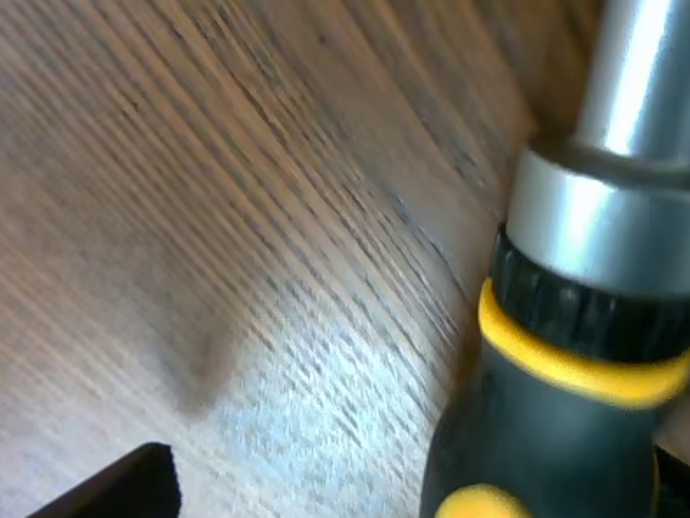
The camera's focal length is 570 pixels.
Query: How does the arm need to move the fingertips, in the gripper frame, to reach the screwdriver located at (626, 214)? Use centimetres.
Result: 2.3 cm right, 5.3 cm up, 1.9 cm back.
